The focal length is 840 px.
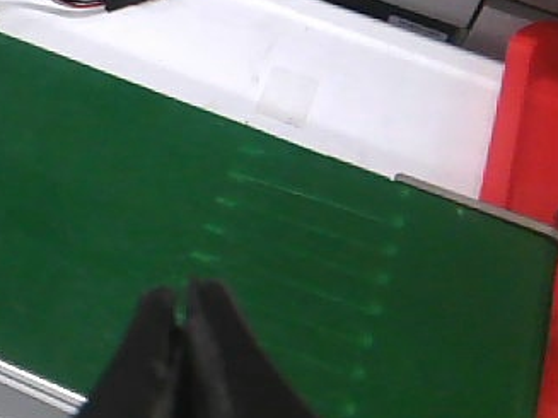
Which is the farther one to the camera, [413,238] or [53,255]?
[413,238]

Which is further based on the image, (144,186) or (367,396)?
(144,186)

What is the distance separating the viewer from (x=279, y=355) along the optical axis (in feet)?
1.13

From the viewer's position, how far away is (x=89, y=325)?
13.07 inches

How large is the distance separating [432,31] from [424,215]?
20.5 cm

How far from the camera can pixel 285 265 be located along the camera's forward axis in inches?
14.33

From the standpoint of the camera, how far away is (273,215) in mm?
375

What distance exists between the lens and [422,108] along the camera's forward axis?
0.52 metres

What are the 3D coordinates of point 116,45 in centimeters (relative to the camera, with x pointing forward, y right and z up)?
(49.9, -9.8, 9.9)

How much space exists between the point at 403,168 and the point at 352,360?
0.550 feet

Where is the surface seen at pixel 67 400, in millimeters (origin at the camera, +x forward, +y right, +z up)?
(320, -80, -72)

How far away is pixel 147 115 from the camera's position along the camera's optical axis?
0.39 metres

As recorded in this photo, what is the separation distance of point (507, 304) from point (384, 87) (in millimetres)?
186

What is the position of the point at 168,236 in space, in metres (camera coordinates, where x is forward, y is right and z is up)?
(0.360, -0.047, -0.012)

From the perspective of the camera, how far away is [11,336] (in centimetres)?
32.3

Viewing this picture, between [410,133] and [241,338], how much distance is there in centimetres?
41.6

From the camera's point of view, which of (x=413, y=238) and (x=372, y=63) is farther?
(x=372, y=63)

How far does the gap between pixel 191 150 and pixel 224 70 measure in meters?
0.13

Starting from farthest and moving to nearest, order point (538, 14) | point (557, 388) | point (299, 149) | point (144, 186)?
point (538, 14), point (557, 388), point (299, 149), point (144, 186)

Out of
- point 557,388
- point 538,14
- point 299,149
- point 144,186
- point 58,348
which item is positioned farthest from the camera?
point 538,14

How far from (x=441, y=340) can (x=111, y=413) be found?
0.29 meters

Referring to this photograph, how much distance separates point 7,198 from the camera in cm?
35.3

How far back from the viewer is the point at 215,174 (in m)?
0.38
